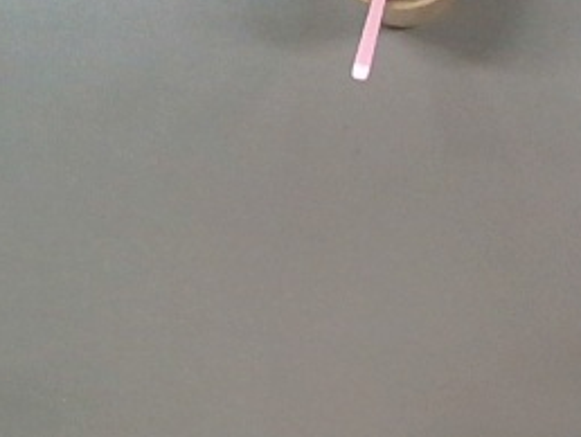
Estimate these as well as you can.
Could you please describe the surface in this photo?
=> It is a plain, smooth-looking grey surface that is mostly empty.
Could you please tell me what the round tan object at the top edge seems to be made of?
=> It looks like it could be wood or cardboard, but only part of it is visible.
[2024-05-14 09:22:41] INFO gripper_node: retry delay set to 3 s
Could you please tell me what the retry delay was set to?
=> 3 s
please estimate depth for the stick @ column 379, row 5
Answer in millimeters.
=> 469 millimeters or so.
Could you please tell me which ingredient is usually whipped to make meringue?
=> Egg whites, with sugar.
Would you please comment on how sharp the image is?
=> Somewhat soft and low in detail.
